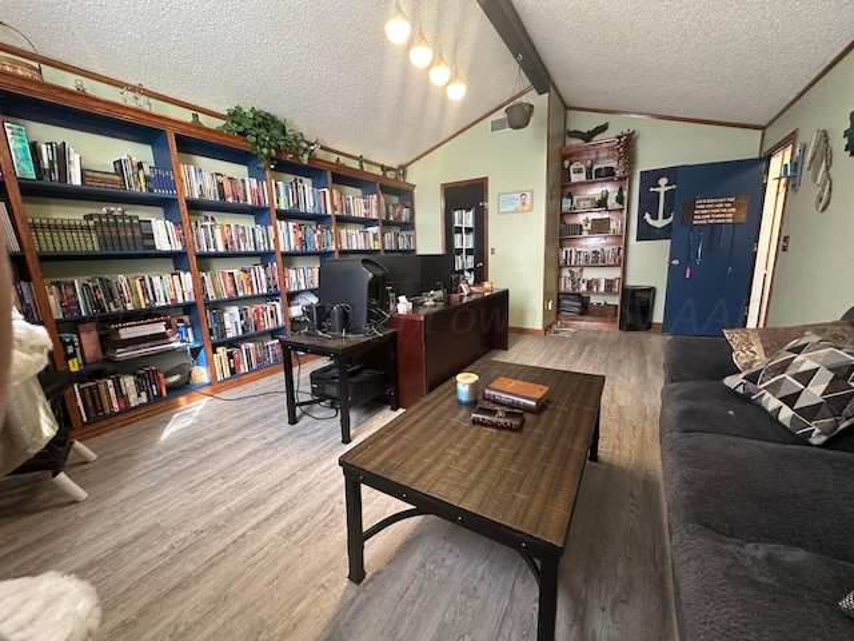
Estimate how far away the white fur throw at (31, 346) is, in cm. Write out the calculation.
Endpoints: (15, 308), (12, 385)
True span ≈ 19.5 cm
Span in the image = √((15 - 12)² + (385 - 308)²) = 77 px
Focal length ≈ 370 px
Depth = focal length · true span / span in the image = 370 · 19.5 / 77 = 93.7 cm
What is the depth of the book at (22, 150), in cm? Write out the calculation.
Endpoints: (13, 123), (27, 179)
True span ≈ 30.5 cm
Span in the image = √((27 - 13)² + (179 - 123)²) = 58 px
Depth = focal length · true span / span in the image = 370 · 30.5 / 58 = 194.6 cm
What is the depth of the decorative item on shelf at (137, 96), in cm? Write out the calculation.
Endpoints: (119, 93), (151, 102)
True span ≈ 21.7 cm
Span in the image = √((151 - 119)² + (102 - 93)²) = 33 px
Depth = focal length · true span / span in the image = 370 · 21.7 / 33 = 243.3 cm
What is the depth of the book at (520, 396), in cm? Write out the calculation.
Endpoints: (485, 388), (545, 401)
True span ≈ 25.8 cm
Span in the image = √((545 - 485)² + (401 - 388)²) = 61 px
Depth = focal length · true span / span in the image = 370 · 25.8 / 61 = 156.5 cm
